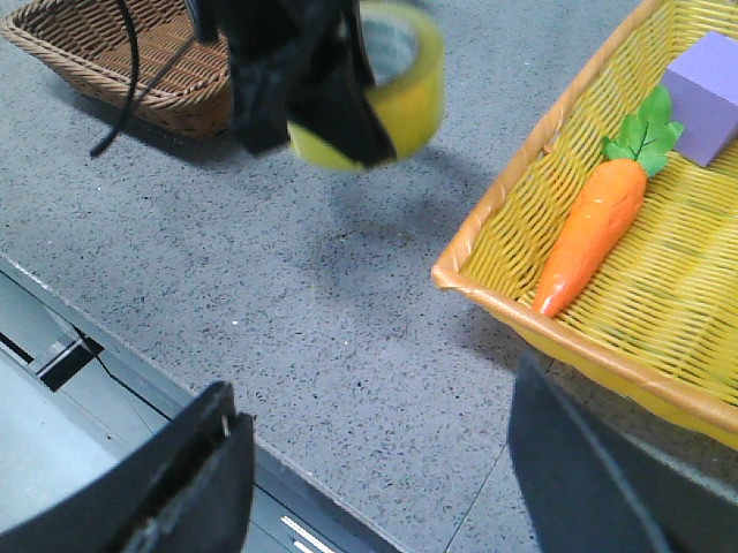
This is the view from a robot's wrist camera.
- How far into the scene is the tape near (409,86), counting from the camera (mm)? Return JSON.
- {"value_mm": 309}
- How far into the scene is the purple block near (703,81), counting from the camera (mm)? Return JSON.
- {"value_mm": 391}
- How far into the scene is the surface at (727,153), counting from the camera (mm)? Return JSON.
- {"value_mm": 435}
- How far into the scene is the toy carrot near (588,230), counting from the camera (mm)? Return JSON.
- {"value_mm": 353}
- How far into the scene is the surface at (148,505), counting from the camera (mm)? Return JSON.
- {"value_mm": 72}
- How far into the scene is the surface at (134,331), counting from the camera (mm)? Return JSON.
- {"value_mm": 361}
